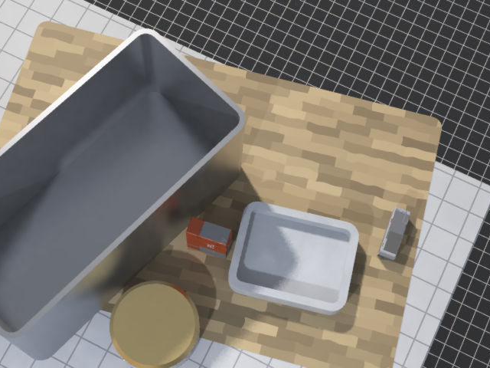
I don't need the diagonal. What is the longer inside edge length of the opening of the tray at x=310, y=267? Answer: about 0.101 meters
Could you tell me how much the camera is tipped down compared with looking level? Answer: about 71°
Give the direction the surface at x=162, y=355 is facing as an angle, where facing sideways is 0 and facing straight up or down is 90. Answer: about 90°
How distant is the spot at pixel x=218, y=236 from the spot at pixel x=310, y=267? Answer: about 0.105 meters
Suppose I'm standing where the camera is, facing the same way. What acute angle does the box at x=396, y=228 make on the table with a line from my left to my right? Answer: about 69°
